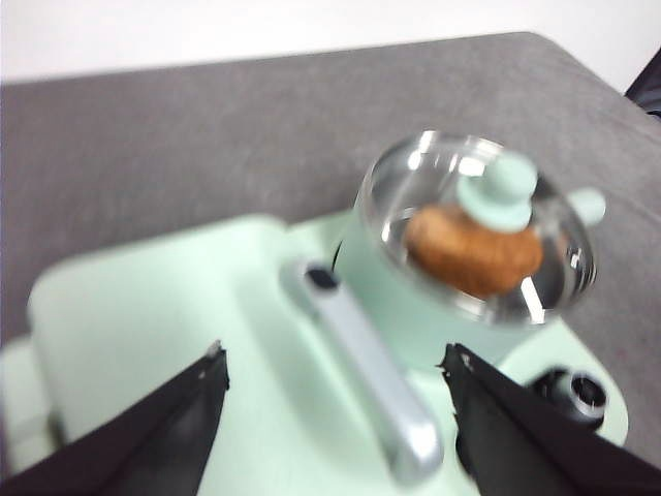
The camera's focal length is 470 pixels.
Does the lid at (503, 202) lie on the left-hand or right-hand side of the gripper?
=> Easy: right.
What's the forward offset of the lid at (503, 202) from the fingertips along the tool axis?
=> Approximately 16.6 centimeters.
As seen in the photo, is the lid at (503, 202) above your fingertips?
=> Yes.
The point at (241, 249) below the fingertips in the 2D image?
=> No.
